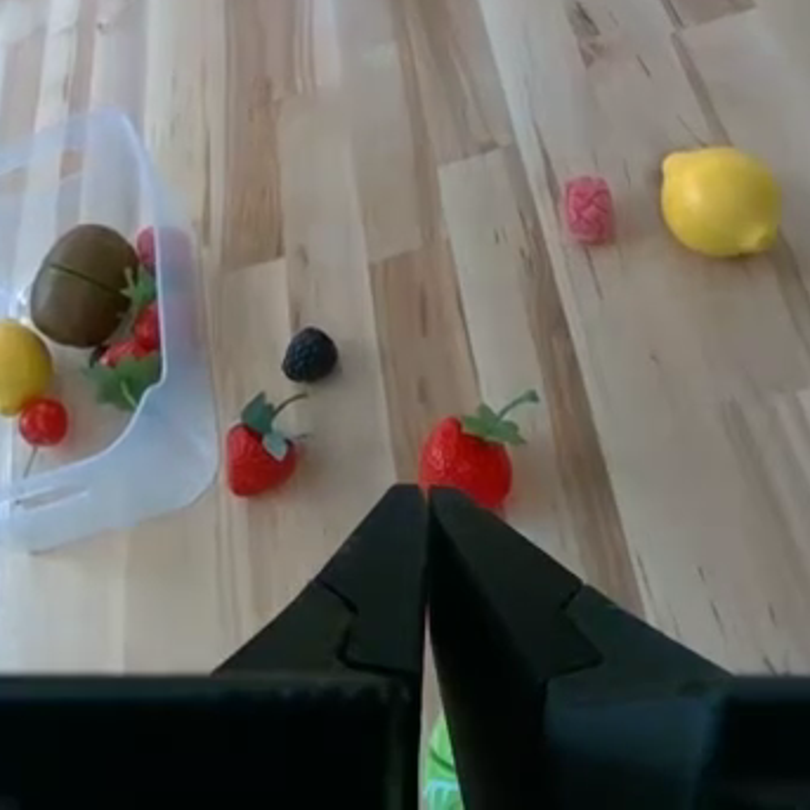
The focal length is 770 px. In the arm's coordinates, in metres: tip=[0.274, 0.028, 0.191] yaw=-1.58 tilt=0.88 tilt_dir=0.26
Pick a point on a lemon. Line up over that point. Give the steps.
Lemon: pixel (5, 367)
Going straight down, the gripper lands at: (567, 685)
Gap right in the picture: about -0.252 m
Gap up in the picture: about 0.155 m
Picture right, in the arm's axes = (cos(yaw), sin(yaw)) = (cos(-1.58), sin(-1.58)) = (-0.009, -1.000)
Picture up, in the arm's axes = (-sin(yaw), cos(yaw)) = (1.000, -0.009)
Move = gap right * picture right + gap up * picture up = -0.252 * (-0.009, -1.000) + 0.155 * (1.000, -0.009) = (0.157, 0.251) m
New position = tip + move = (0.274, 0.028) + (0.157, 0.251) = (0.431, 0.279) m
Distance to move = sqrt(0.157^2 + 0.251^2) = 0.296 m
Lined up before moving (within 0.02 m)? 0.296 >= 0.02, so no
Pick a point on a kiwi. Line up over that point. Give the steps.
Kiwi: pixel (81, 284)
Going straight down, the gripper lands at: (567, 685)
Gap right in the picture: about -0.211 m
Gap up in the picture: about 0.192 m
Picture right, in the arm's axes = (cos(yaw), sin(yaw)) = (cos(-1.58), sin(-1.58)) = (-0.009, -1.000)
Picture up, in the arm's axes = (-sin(yaw), cos(yaw)) = (1.000, -0.009)
Move = gap right * picture right + gap up * picture up = -0.211 * (-0.009, -1.000) + 0.192 * (1.000, -0.009) = (0.194, 0.209) m
New position = tip + move = (0.274, 0.028) + (0.194, 0.209) = (0.468, 0.237) m
Distance to move = sqrt(0.194^2 + 0.209^2) = 0.285 m
Lined up before moving (within 0.02 m)? 0.285 >= 0.02, so no
